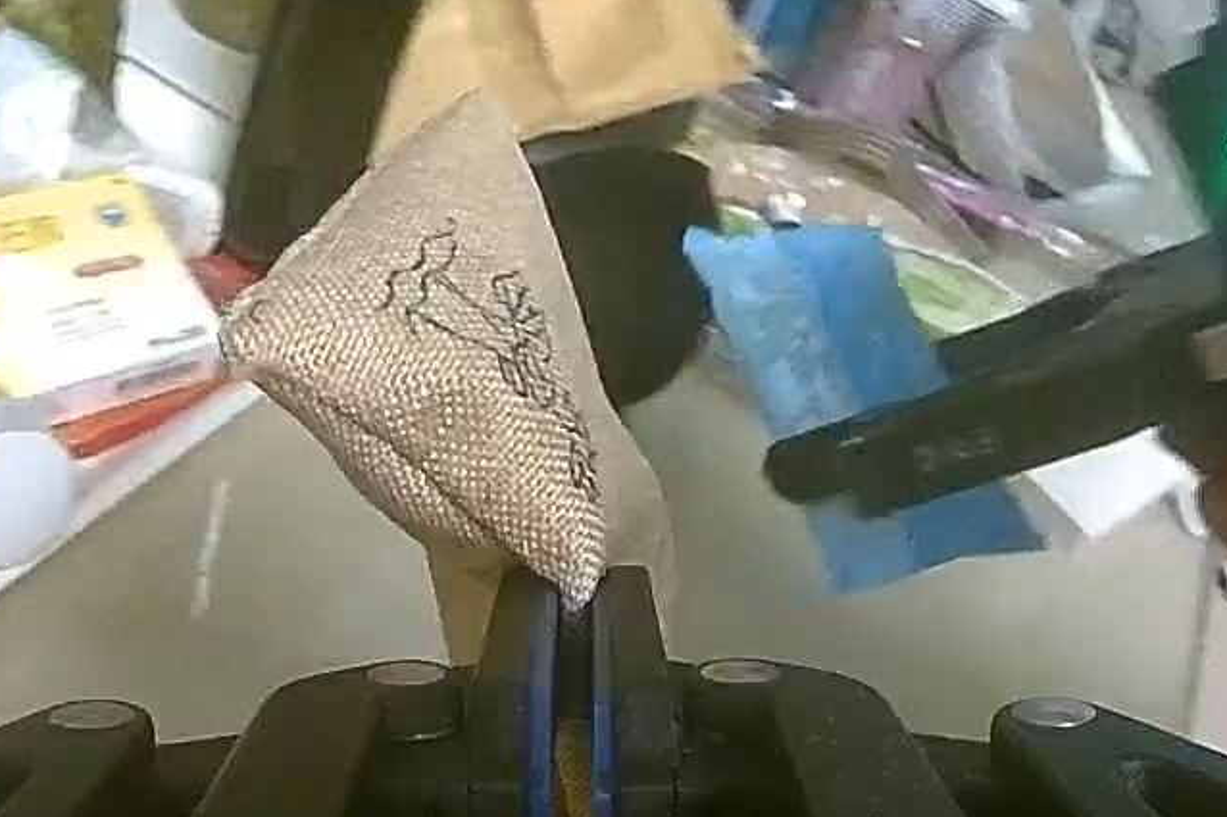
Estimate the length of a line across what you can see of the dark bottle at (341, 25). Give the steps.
True size ≈ 5.6 cm
Endpoints: (277, 3), (402, 47)
Size in pixels = sqrt((402 - 277)^2 + (47 - 3)^2) = 133 px
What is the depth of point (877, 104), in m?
0.97
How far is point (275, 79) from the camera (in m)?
0.59
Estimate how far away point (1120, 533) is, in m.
0.73
